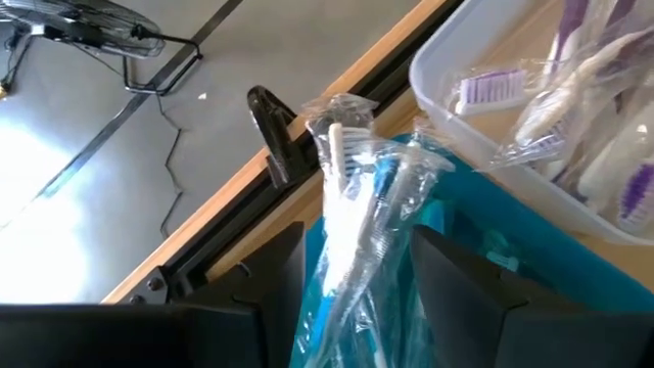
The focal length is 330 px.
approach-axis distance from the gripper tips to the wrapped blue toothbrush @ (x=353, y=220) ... 23 mm
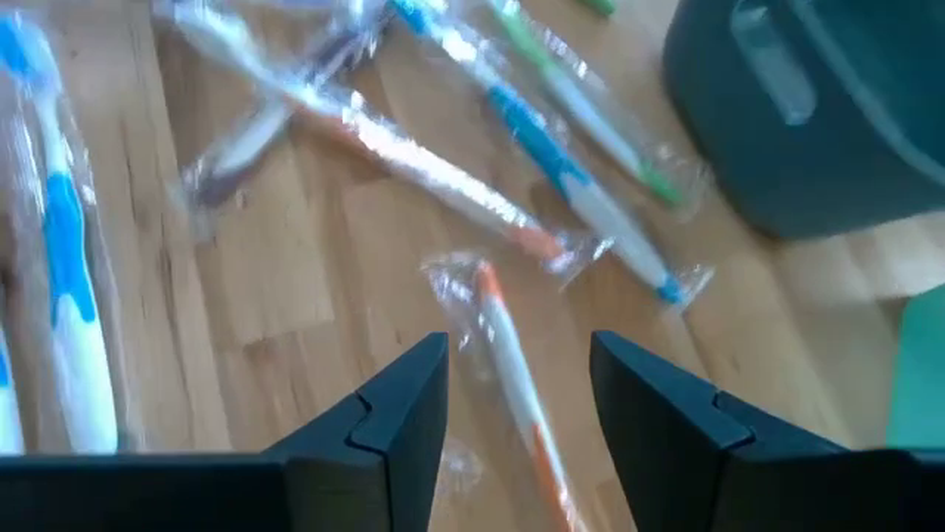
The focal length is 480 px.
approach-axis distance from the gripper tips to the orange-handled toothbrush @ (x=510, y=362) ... 61 mm
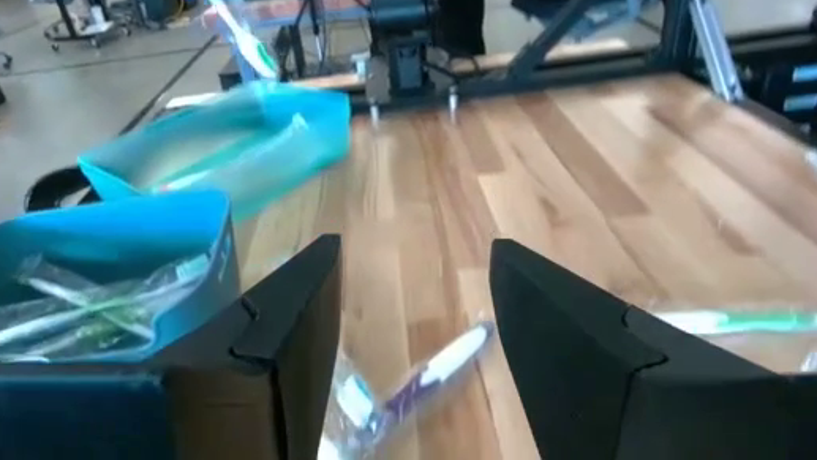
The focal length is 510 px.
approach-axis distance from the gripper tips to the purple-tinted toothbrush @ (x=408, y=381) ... 160 mm
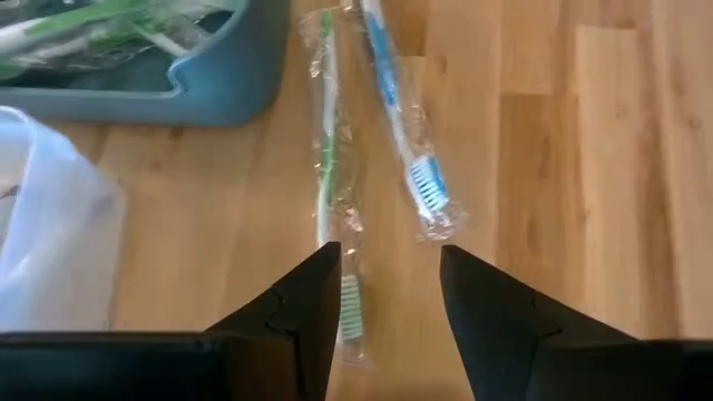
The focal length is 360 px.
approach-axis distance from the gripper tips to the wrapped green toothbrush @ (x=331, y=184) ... 88 mm
